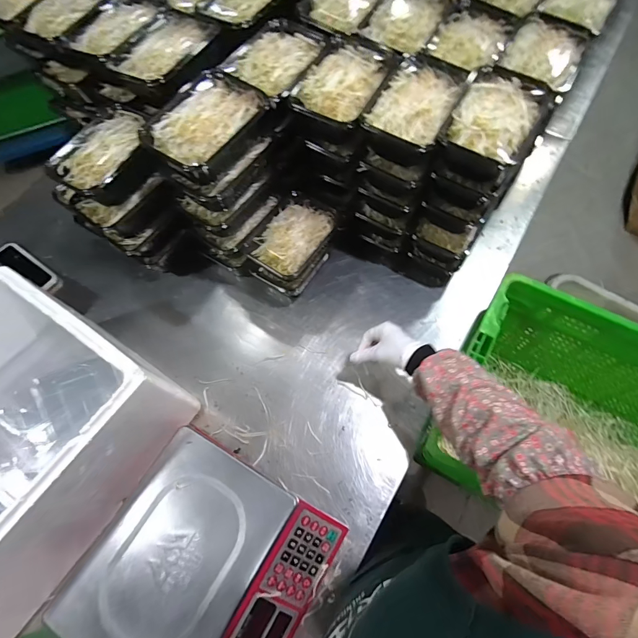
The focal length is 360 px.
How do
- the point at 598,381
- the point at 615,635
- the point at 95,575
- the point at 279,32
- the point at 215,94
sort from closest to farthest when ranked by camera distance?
1. the point at 615,635
2. the point at 95,575
3. the point at 215,94
4. the point at 279,32
5. the point at 598,381

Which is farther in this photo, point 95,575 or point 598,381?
point 598,381

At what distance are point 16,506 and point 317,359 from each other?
474mm

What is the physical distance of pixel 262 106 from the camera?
22.76 inches

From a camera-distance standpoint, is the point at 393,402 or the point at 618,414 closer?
the point at 393,402

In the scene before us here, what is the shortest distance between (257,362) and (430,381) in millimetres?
368

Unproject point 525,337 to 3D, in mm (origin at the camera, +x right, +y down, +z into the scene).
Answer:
(493, 46, 811)

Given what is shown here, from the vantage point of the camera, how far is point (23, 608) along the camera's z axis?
1.784 ft

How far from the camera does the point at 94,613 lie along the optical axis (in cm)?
46.8

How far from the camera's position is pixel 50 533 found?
1.652 feet

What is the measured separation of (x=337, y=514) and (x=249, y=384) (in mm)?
290

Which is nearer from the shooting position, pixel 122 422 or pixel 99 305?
pixel 122 422

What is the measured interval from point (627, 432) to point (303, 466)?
0.810 metres

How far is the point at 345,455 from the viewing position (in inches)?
24.85

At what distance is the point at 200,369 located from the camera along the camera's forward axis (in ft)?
2.386

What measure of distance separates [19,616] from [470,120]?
0.997 meters

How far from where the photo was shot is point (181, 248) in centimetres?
79.6

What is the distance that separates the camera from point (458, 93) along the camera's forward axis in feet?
1.799

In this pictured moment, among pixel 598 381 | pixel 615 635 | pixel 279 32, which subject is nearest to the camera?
pixel 615 635

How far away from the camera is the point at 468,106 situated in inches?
21.01

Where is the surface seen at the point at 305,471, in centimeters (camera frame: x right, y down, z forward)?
(-2.2, 27.5, 62.5)

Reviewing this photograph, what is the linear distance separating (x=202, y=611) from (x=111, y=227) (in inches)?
24.81

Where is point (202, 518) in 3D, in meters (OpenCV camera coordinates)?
(-0.167, 0.293, 0.514)
